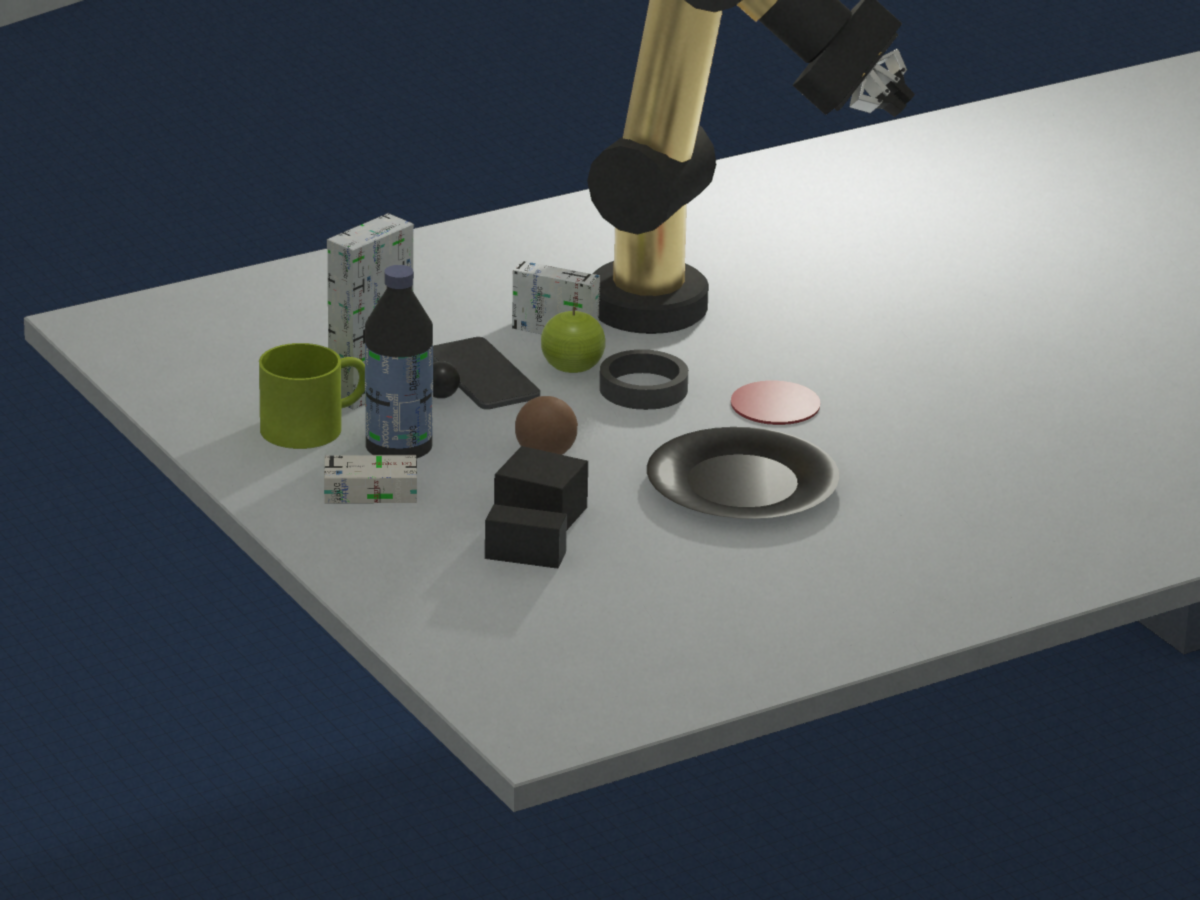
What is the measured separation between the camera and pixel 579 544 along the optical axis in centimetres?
401.4

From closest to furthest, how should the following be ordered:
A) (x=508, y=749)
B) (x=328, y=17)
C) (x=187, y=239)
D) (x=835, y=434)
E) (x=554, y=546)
1. (x=508, y=749)
2. (x=554, y=546)
3. (x=835, y=434)
4. (x=187, y=239)
5. (x=328, y=17)

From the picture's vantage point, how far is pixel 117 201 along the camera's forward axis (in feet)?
22.815

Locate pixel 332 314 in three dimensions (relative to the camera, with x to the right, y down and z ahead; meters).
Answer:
(-0.281, -0.143, 4.227)

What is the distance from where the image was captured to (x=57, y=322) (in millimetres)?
4425

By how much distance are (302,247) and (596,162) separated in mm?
2484

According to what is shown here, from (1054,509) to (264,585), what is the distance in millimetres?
1949

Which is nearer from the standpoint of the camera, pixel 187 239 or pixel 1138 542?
pixel 1138 542

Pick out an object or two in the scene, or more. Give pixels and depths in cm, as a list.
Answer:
- plate (742,472): 414.8 cm
- box (370,479): 406.5 cm

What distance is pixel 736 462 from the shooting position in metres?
4.167

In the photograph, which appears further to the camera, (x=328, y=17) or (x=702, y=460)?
(x=328, y=17)

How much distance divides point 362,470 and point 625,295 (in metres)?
0.490

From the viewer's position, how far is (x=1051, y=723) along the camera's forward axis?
5.519 meters

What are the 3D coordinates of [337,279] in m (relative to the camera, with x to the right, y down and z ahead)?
(-0.275, -0.178, 4.202)

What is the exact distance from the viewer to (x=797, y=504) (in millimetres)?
4073

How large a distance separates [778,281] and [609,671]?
34.71 inches

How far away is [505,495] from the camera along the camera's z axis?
4031 mm

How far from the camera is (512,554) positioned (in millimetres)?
3973
